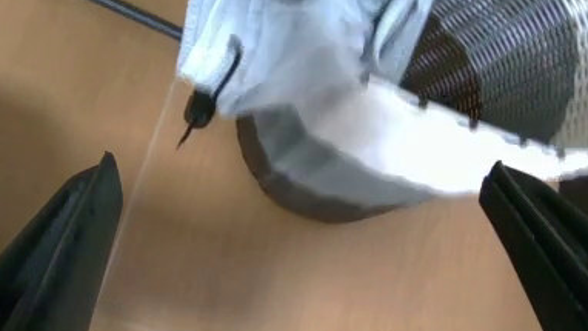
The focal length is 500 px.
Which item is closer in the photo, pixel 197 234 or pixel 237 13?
pixel 237 13

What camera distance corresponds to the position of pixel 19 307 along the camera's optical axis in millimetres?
98

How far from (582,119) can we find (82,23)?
62.6cm

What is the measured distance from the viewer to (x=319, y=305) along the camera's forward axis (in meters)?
0.741

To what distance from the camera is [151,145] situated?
677mm

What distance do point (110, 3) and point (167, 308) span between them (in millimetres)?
419

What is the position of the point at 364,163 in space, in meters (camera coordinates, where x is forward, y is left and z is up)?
(0.460, -0.063, 0.001)

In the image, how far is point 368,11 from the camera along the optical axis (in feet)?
1.119

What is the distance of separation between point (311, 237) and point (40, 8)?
1.601ft

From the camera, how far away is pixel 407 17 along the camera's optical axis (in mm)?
378

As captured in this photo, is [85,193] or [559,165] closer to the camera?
[85,193]

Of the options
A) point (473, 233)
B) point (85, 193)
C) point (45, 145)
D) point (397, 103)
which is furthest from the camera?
point (473, 233)

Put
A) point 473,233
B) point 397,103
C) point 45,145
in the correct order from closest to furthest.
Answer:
point 397,103 < point 45,145 < point 473,233

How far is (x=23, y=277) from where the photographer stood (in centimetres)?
10.9

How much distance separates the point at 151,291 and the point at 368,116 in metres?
0.415

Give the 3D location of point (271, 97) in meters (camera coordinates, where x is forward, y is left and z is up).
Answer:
(0.377, 0.017, 0.050)

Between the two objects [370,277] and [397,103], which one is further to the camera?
[370,277]

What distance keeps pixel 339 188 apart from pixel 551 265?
44.2 centimetres

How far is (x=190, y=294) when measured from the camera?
66.1 centimetres

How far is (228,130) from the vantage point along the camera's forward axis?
731 mm

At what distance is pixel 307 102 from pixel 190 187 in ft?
1.116

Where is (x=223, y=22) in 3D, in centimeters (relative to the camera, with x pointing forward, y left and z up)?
(34.7, 4.9, 9.8)

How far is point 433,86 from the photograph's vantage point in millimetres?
843
